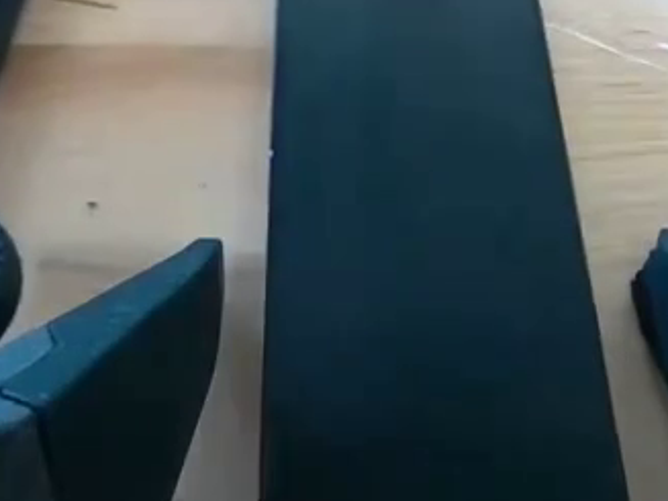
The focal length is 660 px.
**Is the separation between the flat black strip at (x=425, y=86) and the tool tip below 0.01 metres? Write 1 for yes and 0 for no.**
0

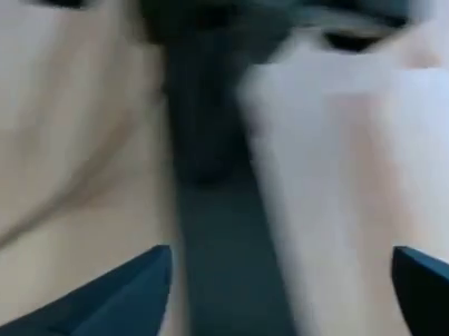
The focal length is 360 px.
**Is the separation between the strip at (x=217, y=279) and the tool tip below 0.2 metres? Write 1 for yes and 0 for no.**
1

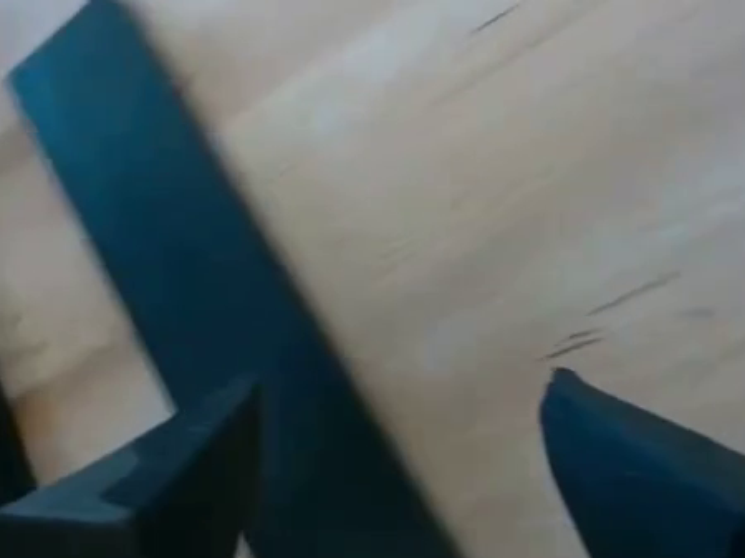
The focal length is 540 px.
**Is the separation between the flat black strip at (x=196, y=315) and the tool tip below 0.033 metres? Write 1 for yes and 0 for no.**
0

